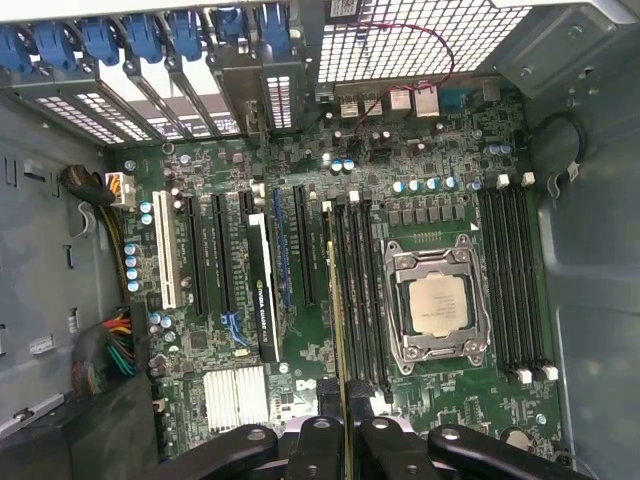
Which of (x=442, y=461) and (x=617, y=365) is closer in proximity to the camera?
(x=442, y=461)

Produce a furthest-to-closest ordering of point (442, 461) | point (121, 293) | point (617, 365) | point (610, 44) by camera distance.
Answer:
point (121, 293) → point (617, 365) → point (610, 44) → point (442, 461)

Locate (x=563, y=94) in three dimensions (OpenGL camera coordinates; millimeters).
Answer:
(162, 100, -260)

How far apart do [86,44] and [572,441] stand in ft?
1.340

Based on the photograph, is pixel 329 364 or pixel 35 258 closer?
pixel 35 258

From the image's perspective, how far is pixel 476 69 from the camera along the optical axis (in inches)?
10.78

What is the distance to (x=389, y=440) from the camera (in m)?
0.104

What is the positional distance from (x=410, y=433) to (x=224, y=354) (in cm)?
21.1

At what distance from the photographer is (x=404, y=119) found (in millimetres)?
303

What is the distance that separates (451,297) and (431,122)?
13.3cm

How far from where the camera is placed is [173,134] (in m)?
0.284

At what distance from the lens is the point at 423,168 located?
0.310 m

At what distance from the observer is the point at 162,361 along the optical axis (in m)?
0.293

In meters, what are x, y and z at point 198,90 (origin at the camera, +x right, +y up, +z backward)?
(-0.068, 0.087, -0.220)

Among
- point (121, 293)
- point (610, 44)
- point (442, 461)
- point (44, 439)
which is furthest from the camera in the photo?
point (121, 293)

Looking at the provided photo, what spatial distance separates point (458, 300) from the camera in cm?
30.0

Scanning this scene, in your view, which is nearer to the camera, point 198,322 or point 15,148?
point 15,148

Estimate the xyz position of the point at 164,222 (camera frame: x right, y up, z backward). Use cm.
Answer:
(-11.2, 1.6, -28.4)

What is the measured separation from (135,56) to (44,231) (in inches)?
4.28

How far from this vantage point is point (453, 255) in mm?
304

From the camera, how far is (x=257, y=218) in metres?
0.240

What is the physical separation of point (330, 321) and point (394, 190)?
4.38 inches

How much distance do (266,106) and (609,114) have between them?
20.9cm
